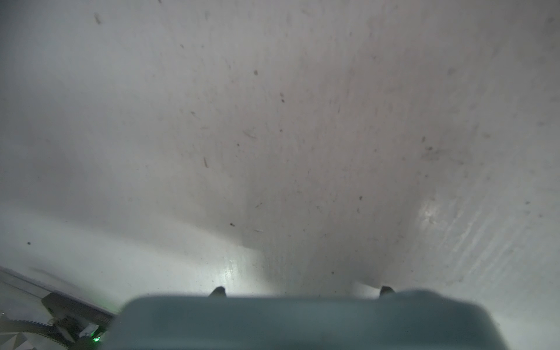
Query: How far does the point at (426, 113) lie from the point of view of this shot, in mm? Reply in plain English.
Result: I'd estimate 65 millimetres.
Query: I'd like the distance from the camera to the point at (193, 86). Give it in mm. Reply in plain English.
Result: Maybe 81 millimetres.
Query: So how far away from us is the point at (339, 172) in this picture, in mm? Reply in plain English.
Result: The depth is 81 millimetres.
